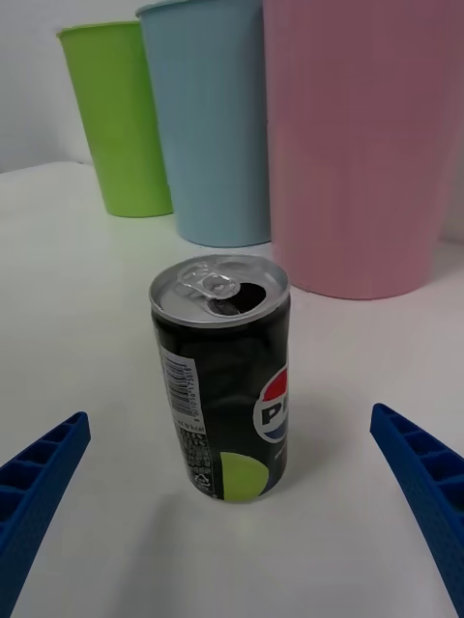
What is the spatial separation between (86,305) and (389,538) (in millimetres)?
286

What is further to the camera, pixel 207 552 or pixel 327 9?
pixel 327 9

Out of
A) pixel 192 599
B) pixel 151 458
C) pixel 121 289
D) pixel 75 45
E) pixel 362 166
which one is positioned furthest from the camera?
pixel 75 45

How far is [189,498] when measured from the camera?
0.181m

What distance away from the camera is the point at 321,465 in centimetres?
19.1

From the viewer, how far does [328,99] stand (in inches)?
9.78

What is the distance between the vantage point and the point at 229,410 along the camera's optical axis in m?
0.145

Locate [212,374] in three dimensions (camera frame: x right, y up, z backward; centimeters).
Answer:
(-0.6, -2.2, -13.4)

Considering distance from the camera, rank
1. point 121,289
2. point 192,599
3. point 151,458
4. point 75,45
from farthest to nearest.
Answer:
point 75,45 → point 121,289 → point 151,458 → point 192,599

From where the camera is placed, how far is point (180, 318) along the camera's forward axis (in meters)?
0.127

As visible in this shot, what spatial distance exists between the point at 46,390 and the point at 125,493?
10.3 cm

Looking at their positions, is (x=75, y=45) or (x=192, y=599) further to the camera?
(x=75, y=45)

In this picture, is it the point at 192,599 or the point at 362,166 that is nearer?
the point at 192,599

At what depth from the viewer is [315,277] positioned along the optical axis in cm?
32.3

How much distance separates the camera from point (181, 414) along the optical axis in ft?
0.504

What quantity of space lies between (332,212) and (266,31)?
13.7 centimetres

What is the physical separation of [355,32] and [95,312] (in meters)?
0.275

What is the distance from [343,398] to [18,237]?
0.477m

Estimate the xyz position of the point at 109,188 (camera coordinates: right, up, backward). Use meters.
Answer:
(-0.165, 0.172, -0.527)

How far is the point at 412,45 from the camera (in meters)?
0.219

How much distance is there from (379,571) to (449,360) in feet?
0.492

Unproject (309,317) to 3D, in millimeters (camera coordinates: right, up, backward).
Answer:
(65, -4, -303)

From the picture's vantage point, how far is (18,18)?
82.9cm
